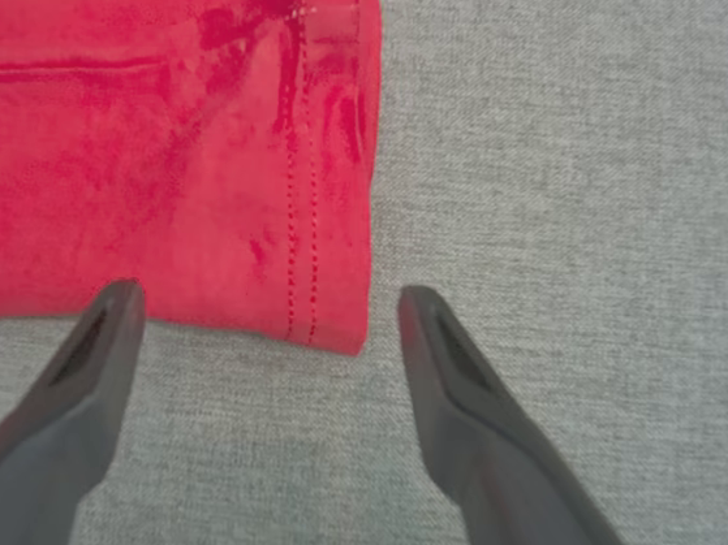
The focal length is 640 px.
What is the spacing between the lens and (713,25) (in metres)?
0.180

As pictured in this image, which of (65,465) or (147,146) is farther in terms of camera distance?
(147,146)

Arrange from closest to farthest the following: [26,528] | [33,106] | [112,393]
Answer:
[26,528]
[112,393]
[33,106]

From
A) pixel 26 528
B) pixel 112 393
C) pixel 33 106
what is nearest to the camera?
pixel 26 528

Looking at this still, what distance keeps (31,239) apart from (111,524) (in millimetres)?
71

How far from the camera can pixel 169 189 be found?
5.70 inches

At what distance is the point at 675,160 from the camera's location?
0.172 meters

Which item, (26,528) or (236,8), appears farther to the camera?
(236,8)

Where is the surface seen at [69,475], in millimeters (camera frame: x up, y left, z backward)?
(-24, 35, -72)

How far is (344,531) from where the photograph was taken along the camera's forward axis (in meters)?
0.151

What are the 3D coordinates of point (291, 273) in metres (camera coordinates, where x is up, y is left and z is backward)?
(0.000, 0.016, -0.139)

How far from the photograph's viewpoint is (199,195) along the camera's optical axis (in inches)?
5.49

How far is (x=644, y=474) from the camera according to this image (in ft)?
0.526

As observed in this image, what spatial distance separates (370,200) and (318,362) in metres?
0.042

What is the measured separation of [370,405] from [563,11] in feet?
0.374

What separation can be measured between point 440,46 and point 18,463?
0.144 meters

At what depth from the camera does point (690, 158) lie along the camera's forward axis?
0.172 meters

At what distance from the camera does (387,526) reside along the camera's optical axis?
0.500ft

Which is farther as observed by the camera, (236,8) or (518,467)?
(236,8)

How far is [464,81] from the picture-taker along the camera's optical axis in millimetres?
168

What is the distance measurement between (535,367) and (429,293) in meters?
0.067

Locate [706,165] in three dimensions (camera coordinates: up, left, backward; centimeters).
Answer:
(2.7, -8.3, -17.2)

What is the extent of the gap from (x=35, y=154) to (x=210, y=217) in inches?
2.05
